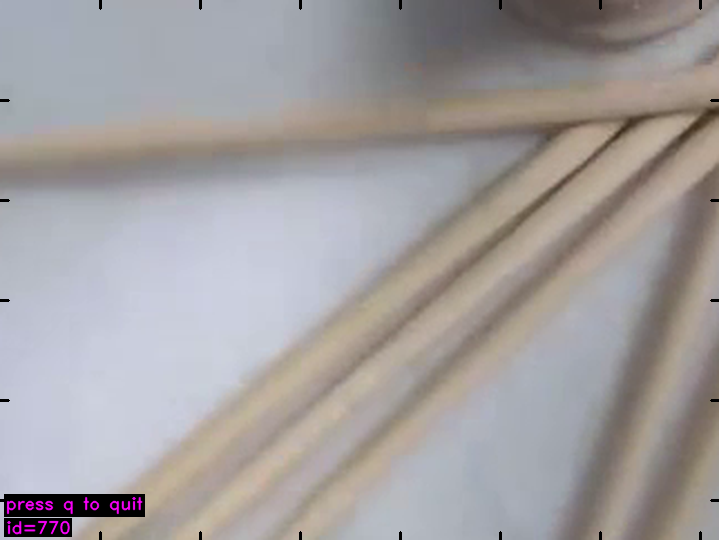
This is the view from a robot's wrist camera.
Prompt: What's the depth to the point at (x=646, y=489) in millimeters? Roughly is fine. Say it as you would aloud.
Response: one hundred forty-six millimetres

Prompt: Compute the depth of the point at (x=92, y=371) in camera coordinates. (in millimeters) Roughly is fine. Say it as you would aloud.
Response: one hundred forty-four millimetres

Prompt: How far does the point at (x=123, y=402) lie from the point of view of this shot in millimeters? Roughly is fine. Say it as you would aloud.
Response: one hundred forty-five millimetres

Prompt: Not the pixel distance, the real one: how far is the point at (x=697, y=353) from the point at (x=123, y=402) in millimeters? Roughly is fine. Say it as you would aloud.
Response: eighty-one millimetres

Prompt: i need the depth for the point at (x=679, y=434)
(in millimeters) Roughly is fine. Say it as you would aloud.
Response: one hundred forty-three millimetres

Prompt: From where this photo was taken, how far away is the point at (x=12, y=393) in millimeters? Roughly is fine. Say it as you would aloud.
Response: one hundred forty-five millimetres

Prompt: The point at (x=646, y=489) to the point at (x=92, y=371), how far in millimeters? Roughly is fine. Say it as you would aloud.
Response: eighty-one millimetres

